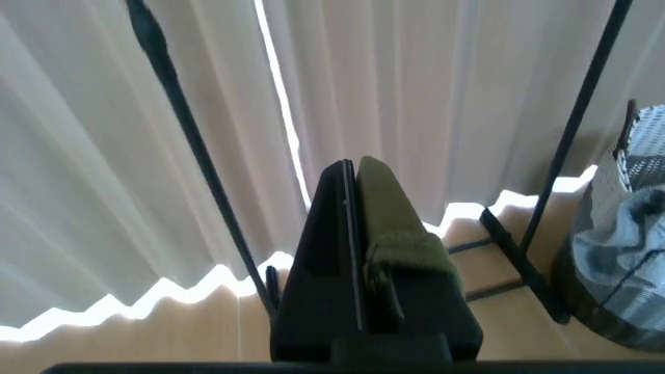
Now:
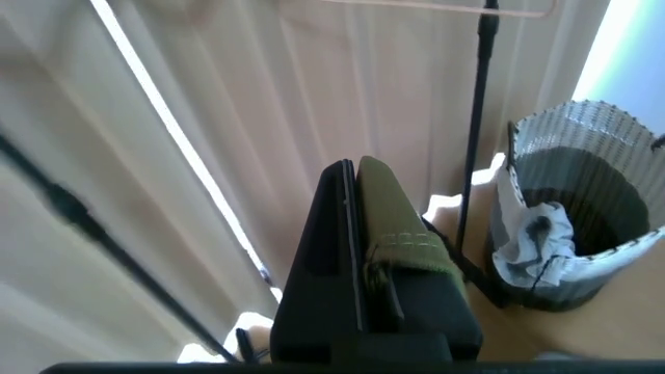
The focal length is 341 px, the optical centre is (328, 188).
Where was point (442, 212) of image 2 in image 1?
[510, 210]
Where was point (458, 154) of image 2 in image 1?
[549, 146]
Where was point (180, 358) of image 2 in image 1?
[206, 279]
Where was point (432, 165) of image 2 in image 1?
[516, 150]
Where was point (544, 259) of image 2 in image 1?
[648, 248]
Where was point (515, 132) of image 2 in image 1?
[635, 118]
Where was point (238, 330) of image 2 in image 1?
[269, 268]
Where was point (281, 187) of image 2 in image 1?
[349, 121]
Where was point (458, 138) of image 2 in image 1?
[555, 126]
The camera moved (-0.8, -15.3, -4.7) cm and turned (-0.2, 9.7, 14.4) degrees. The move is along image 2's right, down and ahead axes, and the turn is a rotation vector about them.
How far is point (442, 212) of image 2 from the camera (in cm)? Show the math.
Same point in image 1: (510, 210)
Lens distortion: small
Without the rotation = (510, 210) rotated by (0.2, -9.7, -14.4) degrees = (442, 171)
Disparity in y = 171 - 212 = -41 px
Pixels from centre = 171 - 188 = -17 px
Depth = (focal length * move down - pixels from centre * move ahead) / disparity = (341 * (-15.3) - (-17) * (-4.7)) / (-41) = (-5217.3 - 79.9) / (-41) = -5297.2 / (-41) = 129.2 cm
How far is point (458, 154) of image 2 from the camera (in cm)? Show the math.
Same point in image 1: (549, 146)
Lens distortion: small
Without the rotation = (549, 146) rotated by (0.2, -9.7, -14.4) degrees = (460, 106)
Disparity in y = 106 - 154 = -48 px
Pixels from centre = 106 - 188 = -82 px
Depth = (focal length * move down - pixels from centre * move ahead) / disparity = (341 * (-15.3) - (-82) * (-4.7)) / (-48) = (-5217.3 - 385.4) / (-48) = -5602.7 / (-48) = 116.7 cm
